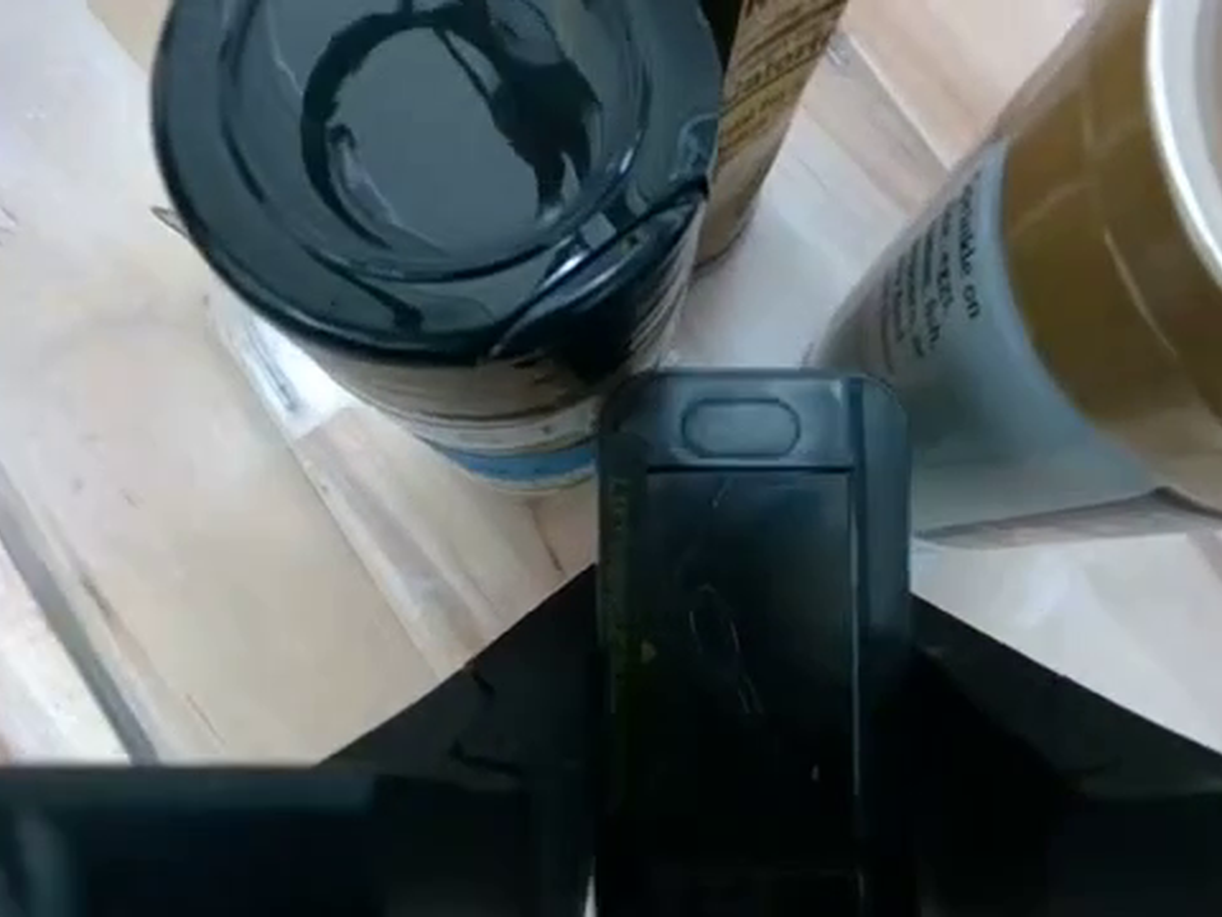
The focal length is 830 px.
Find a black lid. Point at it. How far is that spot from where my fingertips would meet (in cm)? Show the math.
Where the fingertips would meet: at (738, 603), depth ≈ 10.9 cm
Black lid: at (421, 149), depth ≈ 6.3 cm
Ahead = object depth - fingertip depth = 6.3 - 10.9 = -4.6 cm
Right of the fingertips ≈ -2.9 cm
Down from the fingertips ≈ -4.2 cm
Straight-line distance = √(ahead² + right² + down²) = √((-4.6)² + (-2.9)² + (-4.2)²) = 6.9 cm
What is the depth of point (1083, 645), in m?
0.171
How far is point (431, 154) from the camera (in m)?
0.063
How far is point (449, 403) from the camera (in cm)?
7.5
